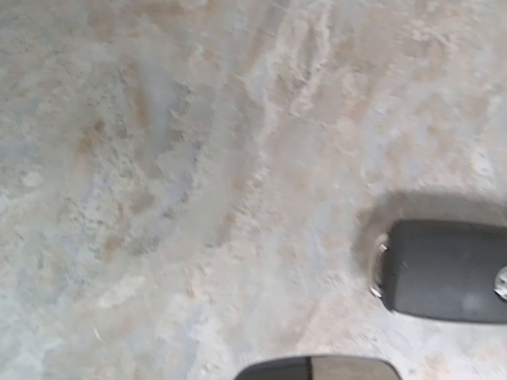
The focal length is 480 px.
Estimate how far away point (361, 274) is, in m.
0.18
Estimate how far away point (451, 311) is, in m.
0.17
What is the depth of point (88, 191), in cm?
15.6
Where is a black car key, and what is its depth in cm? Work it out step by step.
Location: (449, 271)
Edges: (457, 320), (466, 223)
Size in the image = sqrt((466 - 457)**2 + (320 - 223)**2) = 97 px
Physical size ~ 3.3 cm
Depth = focal length * physical size / size in the image = 480 * 3.3 / 97 = 16.3 cm
